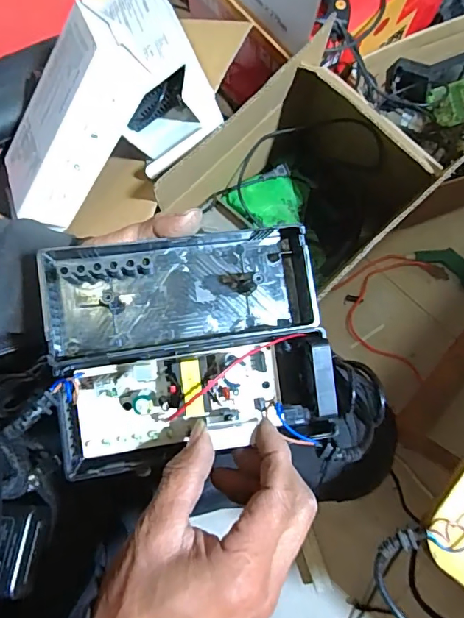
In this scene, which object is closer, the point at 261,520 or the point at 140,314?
the point at 261,520

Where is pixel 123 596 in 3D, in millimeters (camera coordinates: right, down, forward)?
(-54, 142, 242)

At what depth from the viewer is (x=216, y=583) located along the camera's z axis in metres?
0.229

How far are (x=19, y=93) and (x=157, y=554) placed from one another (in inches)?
24.53

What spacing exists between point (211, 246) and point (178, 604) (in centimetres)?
21.3

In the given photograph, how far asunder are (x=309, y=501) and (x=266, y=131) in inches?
21.46

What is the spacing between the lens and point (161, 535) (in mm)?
246

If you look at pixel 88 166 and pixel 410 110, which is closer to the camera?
pixel 88 166

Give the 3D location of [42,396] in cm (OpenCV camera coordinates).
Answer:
(-11.4, 5.2, 28.8)

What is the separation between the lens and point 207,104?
22.17 inches

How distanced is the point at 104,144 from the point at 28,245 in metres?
0.239

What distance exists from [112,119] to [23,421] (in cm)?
35.5

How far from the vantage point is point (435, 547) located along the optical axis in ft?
1.046

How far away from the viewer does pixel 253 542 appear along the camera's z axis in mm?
238

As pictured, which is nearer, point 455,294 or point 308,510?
point 308,510

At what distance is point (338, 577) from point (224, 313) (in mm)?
667

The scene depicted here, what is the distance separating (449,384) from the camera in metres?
0.746

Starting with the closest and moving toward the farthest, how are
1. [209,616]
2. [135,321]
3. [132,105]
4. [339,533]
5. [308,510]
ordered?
[209,616]
[308,510]
[135,321]
[132,105]
[339,533]

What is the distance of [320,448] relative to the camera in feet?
1.023

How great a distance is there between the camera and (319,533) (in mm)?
823

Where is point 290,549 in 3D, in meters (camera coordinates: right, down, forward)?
(0.032, 0.129, 0.258)

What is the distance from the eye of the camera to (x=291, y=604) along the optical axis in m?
0.809

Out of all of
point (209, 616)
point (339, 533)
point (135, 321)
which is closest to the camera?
point (209, 616)
